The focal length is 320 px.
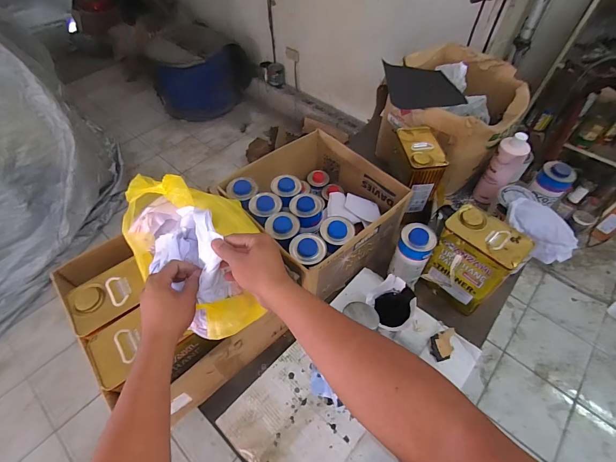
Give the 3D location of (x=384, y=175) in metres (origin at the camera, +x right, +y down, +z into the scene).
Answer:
(0.214, -0.154, 0.889)

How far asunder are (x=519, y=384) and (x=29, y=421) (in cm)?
203.9

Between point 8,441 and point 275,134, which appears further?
point 275,134

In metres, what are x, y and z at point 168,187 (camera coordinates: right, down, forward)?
(-0.231, -0.072, 0.527)

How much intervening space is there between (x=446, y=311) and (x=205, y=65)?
88.28 inches

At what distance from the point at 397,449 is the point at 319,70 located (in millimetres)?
2234

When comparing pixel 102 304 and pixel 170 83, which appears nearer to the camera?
pixel 102 304

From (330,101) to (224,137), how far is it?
2.765 feet

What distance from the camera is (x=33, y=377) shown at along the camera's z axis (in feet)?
4.470

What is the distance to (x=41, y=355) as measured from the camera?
4.562 feet

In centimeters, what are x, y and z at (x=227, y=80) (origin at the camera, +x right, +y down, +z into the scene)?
(-60.3, -112.7, 238.2)

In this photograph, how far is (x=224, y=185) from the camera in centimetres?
84.2

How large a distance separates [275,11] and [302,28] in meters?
0.235

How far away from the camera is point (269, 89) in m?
2.429

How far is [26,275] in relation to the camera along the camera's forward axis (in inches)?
58.98

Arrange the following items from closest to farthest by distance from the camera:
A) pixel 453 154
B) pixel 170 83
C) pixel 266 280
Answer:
pixel 266 280, pixel 453 154, pixel 170 83

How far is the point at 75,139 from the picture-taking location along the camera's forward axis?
58.75 inches

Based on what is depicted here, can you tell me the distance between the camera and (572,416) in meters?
1.329

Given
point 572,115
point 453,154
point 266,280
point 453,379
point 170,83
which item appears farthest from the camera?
point 170,83

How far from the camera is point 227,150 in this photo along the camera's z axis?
7.567 ft

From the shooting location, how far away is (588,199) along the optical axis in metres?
1.723

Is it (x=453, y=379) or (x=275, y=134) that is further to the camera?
(x=275, y=134)

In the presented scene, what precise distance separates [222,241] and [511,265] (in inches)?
22.47
